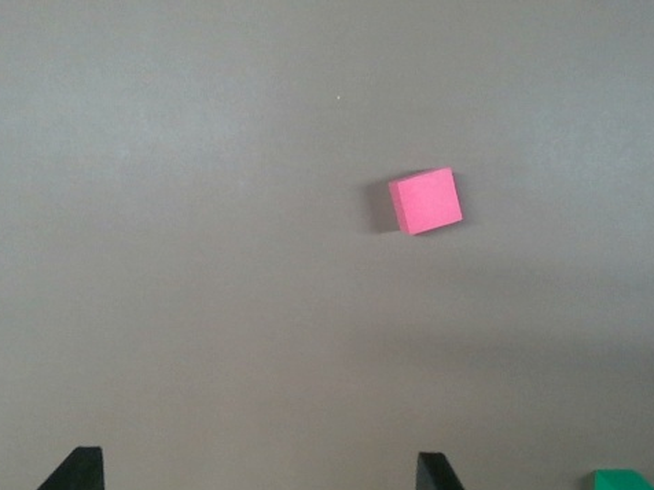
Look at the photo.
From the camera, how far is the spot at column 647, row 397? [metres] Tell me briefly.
The depth of the spot at column 647, row 397 is 0.682 meters.
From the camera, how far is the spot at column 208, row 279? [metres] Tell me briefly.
The depth of the spot at column 208, row 279 is 0.648 meters.
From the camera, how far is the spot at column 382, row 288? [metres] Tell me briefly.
The depth of the spot at column 382, row 288 is 0.656 meters.
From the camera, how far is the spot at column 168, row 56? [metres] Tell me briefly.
The depth of the spot at column 168, row 56 is 0.618 meters.
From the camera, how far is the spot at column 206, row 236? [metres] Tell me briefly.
The depth of the spot at column 206, row 236 is 0.642 meters.
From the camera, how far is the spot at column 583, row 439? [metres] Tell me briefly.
The depth of the spot at column 583, row 439 is 0.686 meters.
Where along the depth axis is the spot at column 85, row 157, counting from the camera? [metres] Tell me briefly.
Along the camera's viewing axis, the spot at column 85, row 157 is 0.627 meters out.
